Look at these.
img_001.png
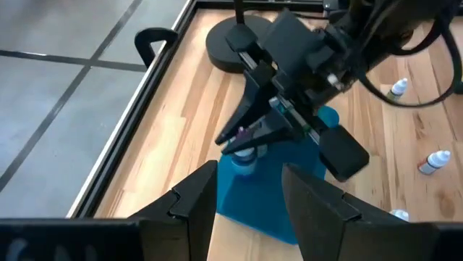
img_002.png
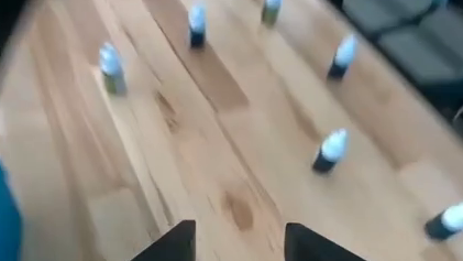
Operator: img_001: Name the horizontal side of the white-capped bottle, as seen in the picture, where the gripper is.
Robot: left
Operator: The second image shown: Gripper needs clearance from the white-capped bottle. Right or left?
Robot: left
